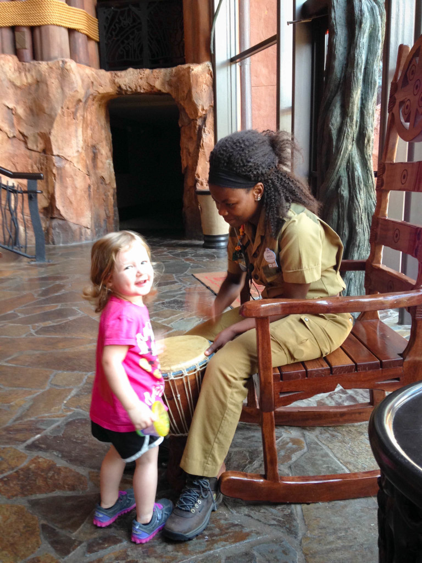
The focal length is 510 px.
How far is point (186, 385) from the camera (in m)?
1.925
